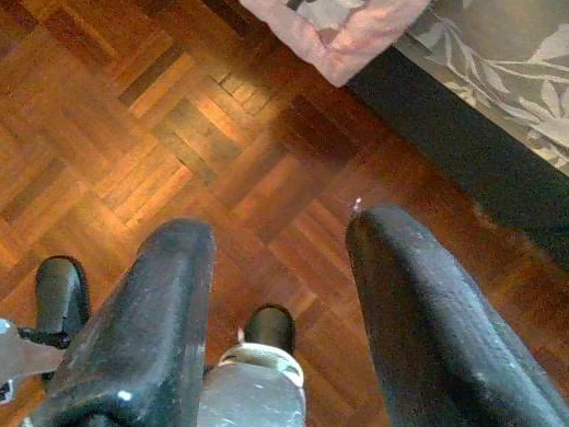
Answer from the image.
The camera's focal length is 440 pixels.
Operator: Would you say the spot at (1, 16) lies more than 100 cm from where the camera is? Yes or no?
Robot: No.
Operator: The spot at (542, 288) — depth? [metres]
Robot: ~0.656 m.
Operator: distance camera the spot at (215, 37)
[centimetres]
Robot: ~69.1 cm.
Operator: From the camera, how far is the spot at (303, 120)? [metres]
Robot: ~0.683 m.
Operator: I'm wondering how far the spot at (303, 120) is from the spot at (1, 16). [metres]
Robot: ~0.535 m.
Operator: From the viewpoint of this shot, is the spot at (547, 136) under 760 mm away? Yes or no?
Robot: Yes.
